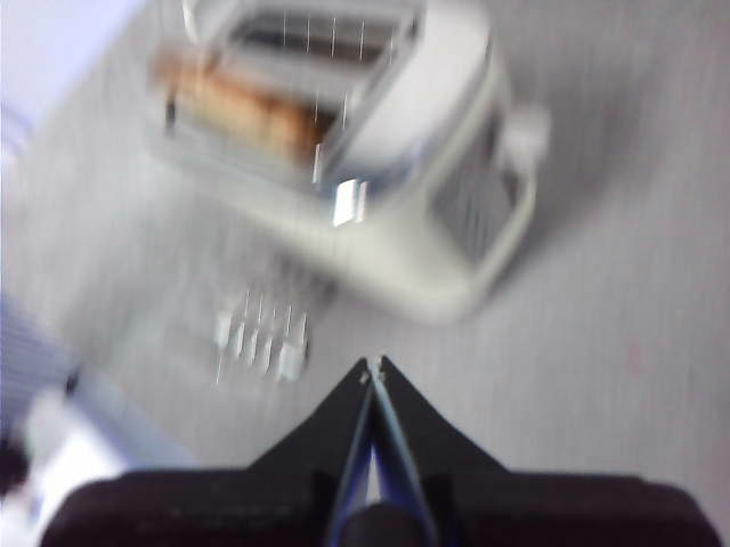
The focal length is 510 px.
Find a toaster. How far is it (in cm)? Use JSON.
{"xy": [361, 128], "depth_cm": 27.4}
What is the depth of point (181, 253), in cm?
55.2
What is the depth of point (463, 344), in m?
0.387
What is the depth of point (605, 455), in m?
0.323
